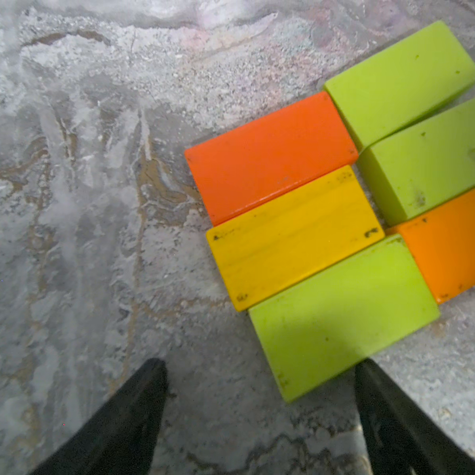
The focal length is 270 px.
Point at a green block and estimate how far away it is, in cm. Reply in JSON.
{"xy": [337, 317], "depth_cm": 8.6}
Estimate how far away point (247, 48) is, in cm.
11.7
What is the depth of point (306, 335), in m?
0.08
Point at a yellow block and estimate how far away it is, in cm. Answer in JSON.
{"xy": [279, 243], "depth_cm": 9.0}
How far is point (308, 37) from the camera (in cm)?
11.9
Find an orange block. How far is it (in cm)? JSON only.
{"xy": [271, 155], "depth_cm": 9.5}
